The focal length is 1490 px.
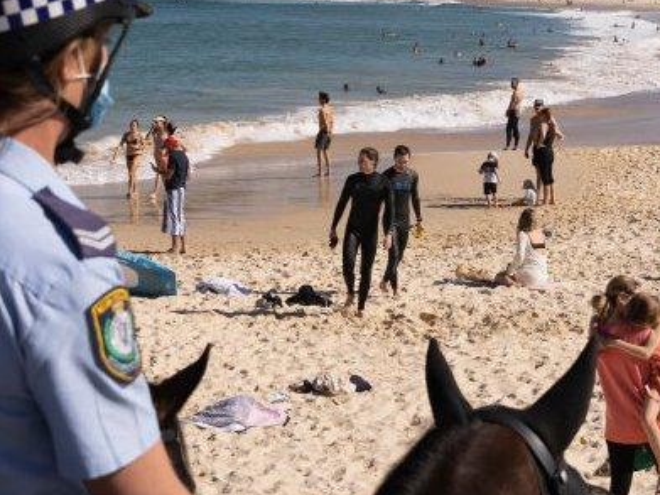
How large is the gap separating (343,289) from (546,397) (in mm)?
14574

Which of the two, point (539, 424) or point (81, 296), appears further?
point (539, 424)

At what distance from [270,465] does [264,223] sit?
13.9m

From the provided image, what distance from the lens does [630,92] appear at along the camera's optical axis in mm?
55217

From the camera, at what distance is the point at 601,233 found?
905 inches

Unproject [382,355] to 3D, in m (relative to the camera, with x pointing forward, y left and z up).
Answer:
(14.66, -0.51, -1.06)

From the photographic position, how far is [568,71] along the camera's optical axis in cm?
6712

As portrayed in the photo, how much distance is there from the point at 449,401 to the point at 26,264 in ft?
5.31

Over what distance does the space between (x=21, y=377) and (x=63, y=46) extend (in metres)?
0.53

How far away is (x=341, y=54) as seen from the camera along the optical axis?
3016 inches

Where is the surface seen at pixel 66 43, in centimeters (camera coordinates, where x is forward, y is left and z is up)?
(230, 41, 32)

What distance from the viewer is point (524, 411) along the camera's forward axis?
3556mm

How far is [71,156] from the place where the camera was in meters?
2.41

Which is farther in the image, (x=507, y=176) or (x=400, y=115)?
(x=400, y=115)

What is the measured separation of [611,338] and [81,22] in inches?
290

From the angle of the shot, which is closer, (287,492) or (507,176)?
(287,492)

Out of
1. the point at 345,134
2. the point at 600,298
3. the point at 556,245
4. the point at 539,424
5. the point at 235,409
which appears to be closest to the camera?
the point at 539,424

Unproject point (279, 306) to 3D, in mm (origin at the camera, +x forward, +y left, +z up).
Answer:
(16984, 581, -676)

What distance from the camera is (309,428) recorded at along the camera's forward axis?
1188 centimetres

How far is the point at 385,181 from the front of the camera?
54.7ft

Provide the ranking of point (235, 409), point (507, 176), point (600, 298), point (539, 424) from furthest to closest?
point (507, 176), point (235, 409), point (600, 298), point (539, 424)

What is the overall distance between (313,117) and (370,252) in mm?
26672

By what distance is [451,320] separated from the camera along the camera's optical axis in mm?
16140
